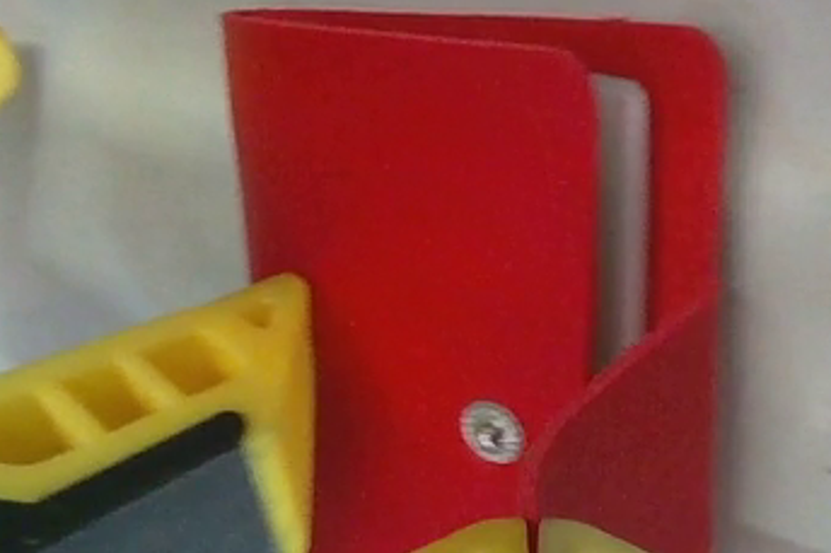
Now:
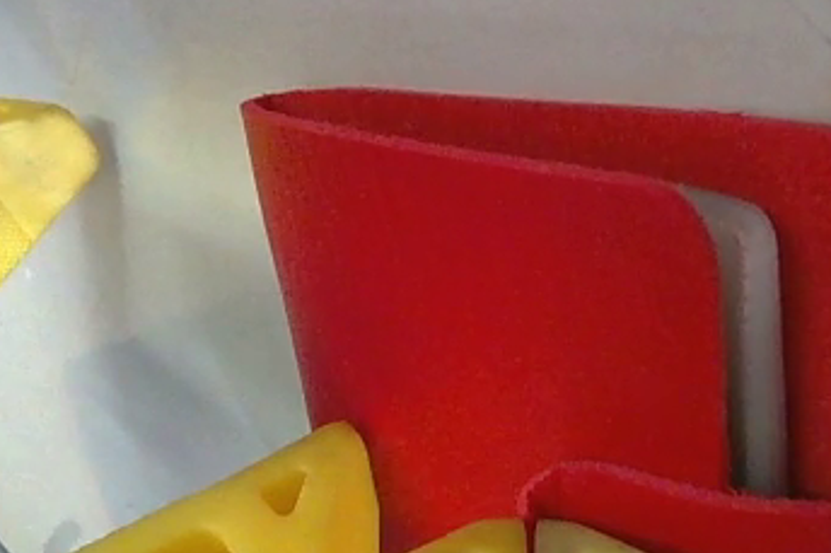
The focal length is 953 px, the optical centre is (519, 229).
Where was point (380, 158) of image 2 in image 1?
[348, 48]
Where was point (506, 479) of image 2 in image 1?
[430, 304]
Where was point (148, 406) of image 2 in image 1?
[34, 331]
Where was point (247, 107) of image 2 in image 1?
[224, 15]
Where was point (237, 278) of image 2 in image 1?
[163, 188]
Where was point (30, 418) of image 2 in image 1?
out of view
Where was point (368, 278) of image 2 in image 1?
[324, 149]
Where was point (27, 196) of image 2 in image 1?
out of view
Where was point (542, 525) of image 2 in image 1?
on the gripper
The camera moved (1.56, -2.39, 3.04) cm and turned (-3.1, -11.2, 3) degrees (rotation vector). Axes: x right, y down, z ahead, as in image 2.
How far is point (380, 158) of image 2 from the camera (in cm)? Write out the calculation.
Same point in image 1: (348, 48)
Lens distortion: small
With the camera's turn undone = (348, 48) rotated by (3.1, 11.2, -3) degrees = (525, 2)
Shift in y = 2 - 158 = -156 px
Pixels from centre = 2 - 229 = -227 px
Depth = (focal length * move down - pixels from centre * move ahead) / shift = (953 * (-2.39) - (-227) * 3.04) / (-156) = (-2277.67 - (-690.08)) / (-156) = -1587.59 / (-156) = 10.2 cm
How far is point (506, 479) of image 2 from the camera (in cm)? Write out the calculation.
Same point in image 1: (430, 304)
Lens distortion: small
With the camera's turn undone = (430, 304) rotated by (3.1, 11.2, -3) degrees = (620, 252)
Shift in y = 252 - 479 = -227 px
Pixels from centre = 252 - 229 = 23 px
Depth = (focal length * move down - pixels from centre * move ahead) / shift = (953 * (-2.39) - 23 * 3.04) / (-227) = (-2277.67 - 69.92) / (-227) = -2347.59 / (-227) = 10.3 cm
